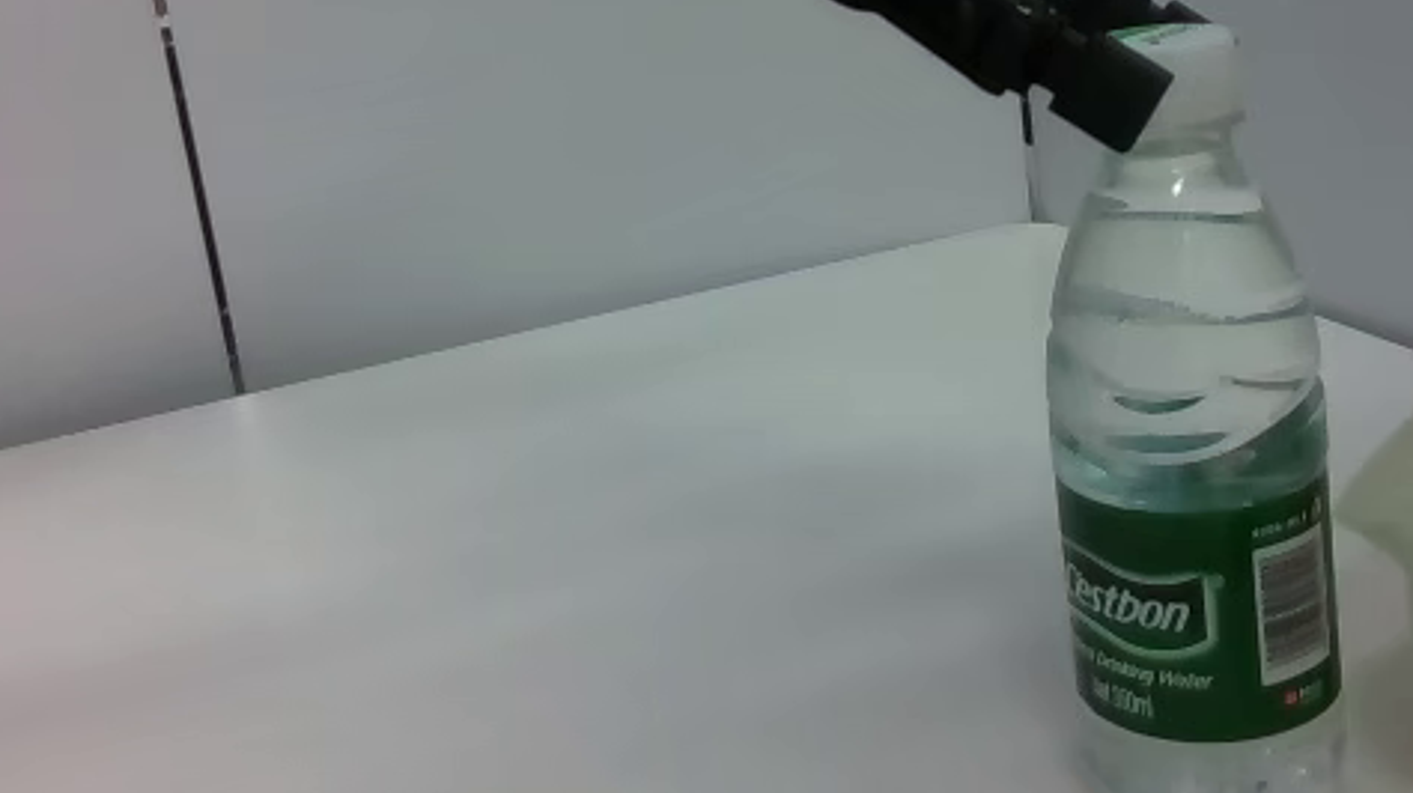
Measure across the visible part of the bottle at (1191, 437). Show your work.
Real span: about 5.8 cm
Endpoints: (1053, 450), (1326, 425)
Span in pixels = sqrt((1326 - 1053)^2 + (450 - 425)^2) = 274 px
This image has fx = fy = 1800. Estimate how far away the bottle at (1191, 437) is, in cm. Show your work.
Depth = focal length * real span / span in pixels = 1800 * 5.8 / 274 = 38.1 cm
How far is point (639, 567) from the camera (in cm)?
58.4
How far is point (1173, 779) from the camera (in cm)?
40.1
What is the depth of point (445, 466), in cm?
69.7
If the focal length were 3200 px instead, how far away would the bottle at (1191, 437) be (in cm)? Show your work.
Depth = focal length * real span / span in pixels = 3200 * 5.8 / 274 = 67.7 cm
